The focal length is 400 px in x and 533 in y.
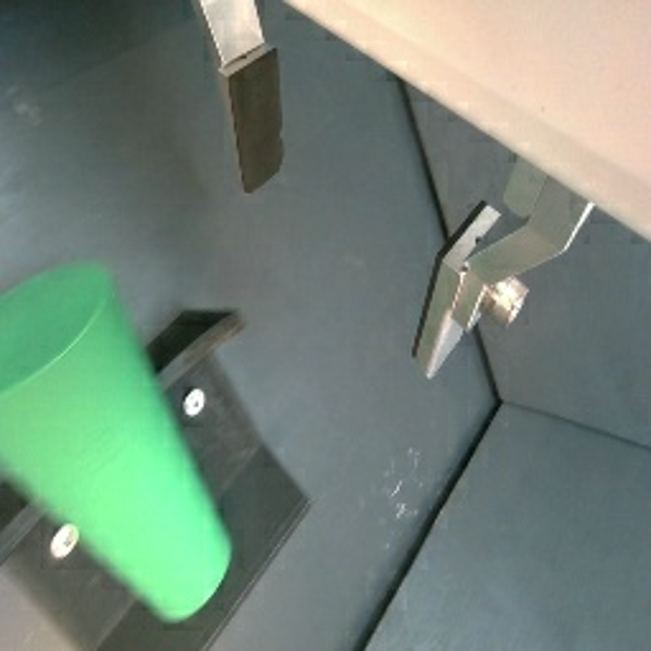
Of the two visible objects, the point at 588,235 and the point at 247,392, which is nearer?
the point at 247,392

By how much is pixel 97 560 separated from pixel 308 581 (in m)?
0.14

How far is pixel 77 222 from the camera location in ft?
0.64

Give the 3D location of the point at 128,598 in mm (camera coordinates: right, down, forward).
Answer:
(-98, 107, 204)

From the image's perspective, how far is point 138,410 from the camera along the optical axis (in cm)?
12.1

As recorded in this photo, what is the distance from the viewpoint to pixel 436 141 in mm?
313

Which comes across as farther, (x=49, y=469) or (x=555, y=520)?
(x=555, y=520)

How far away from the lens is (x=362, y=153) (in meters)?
0.29

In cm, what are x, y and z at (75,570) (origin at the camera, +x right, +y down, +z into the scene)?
(-11.8, 8.9, 19.0)

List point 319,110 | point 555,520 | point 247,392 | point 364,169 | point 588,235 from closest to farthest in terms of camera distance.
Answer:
point 247,392 → point 319,110 → point 364,169 → point 588,235 → point 555,520

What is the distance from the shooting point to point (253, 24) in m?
0.11

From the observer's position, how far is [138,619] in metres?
0.20

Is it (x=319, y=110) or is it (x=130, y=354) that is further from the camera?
(x=319, y=110)

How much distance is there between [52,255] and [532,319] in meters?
0.36

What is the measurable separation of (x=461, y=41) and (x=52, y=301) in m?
0.11

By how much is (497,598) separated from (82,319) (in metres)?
0.33

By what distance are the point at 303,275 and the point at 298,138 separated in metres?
0.07

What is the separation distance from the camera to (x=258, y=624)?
0.833 ft

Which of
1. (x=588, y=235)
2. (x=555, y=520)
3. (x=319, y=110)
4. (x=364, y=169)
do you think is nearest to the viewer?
(x=319, y=110)

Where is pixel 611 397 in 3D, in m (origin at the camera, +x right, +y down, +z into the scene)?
(0.268, 0.050, 0.359)

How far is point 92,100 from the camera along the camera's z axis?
0.20m

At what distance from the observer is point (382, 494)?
31.2 cm

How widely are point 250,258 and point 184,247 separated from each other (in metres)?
0.04
